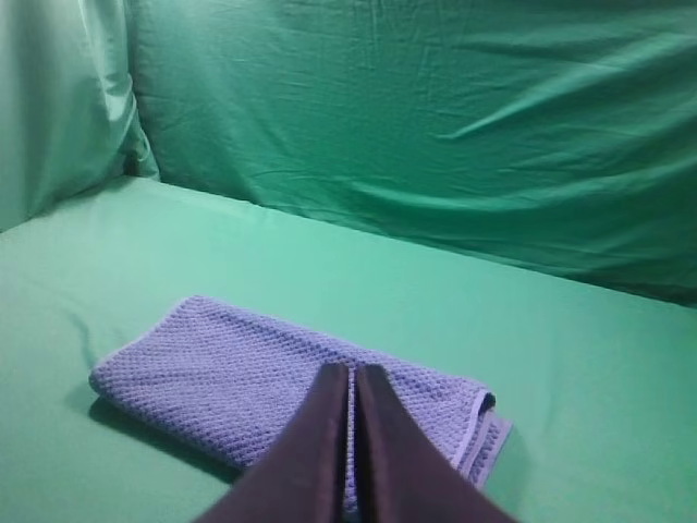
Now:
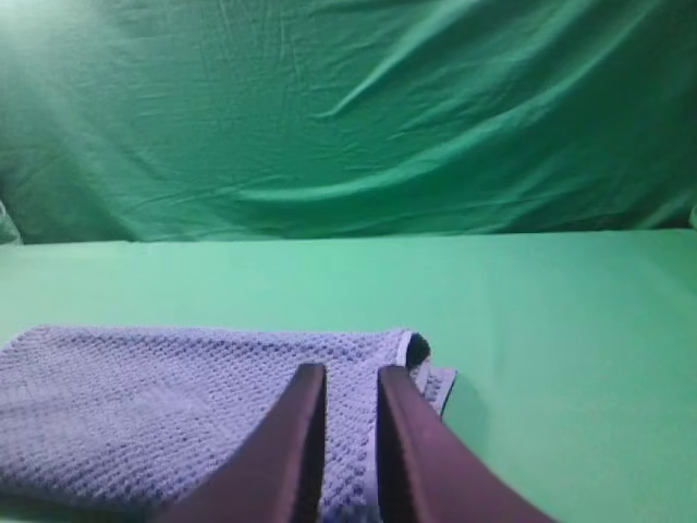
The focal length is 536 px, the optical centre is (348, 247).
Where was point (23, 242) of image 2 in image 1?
[160, 178]
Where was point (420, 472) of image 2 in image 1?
on the gripper
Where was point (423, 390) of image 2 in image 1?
[484, 438]
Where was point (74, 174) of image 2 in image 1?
[213, 132]
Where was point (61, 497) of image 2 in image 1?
[223, 458]
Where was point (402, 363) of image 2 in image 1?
[473, 420]
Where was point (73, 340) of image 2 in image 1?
[221, 317]
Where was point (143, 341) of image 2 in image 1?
[275, 333]
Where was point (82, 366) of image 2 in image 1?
[229, 344]
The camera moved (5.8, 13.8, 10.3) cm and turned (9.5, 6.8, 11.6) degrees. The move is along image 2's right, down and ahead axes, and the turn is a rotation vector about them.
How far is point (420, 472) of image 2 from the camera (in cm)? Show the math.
Match in image 1: it moves with the camera, so can't triangulate
Depth by eye ≈ 7.6 cm
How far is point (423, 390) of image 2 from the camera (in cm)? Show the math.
Match in image 1: (484, 438)
Lens distortion: small
With the camera's turn undone = (484, 438) rotated by (-9.5, -6.8, -11.6) degrees = (472, 510)
Disparity in y = 510 - 390 = 120 px
Pixels from centre = 510 - 247 = 263 px
Depth = (focal length · move down - pixels from centre · move ahead) / disparity = (536 · 13.8 - 263 · 10.3) / 120 = (7396.8 - 2708.9) / 120 = 4687.9 / 120 = 39.1 cm
